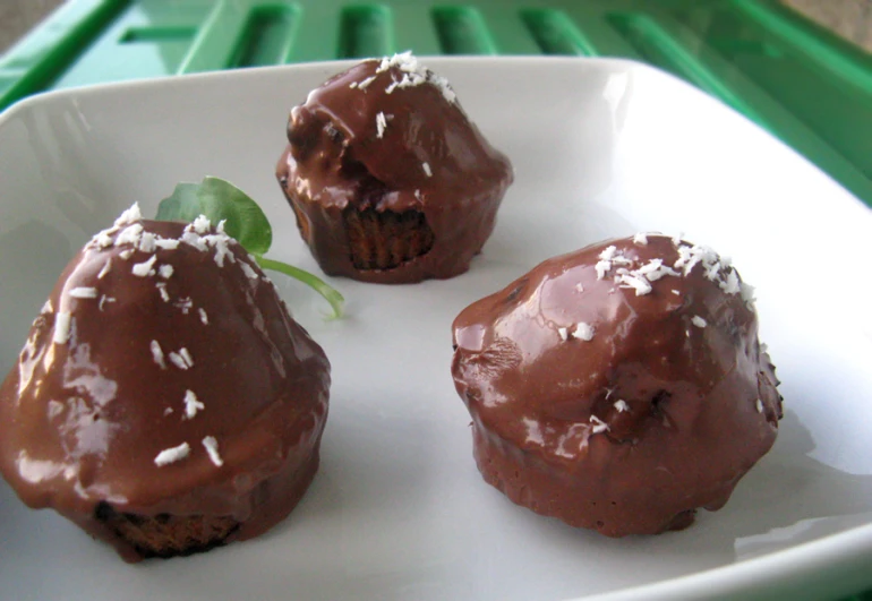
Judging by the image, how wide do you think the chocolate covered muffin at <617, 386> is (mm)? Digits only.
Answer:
50
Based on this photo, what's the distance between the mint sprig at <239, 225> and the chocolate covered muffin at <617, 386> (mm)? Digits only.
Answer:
92
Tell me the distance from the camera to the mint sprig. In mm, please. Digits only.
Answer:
232
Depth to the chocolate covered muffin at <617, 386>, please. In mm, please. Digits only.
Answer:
178
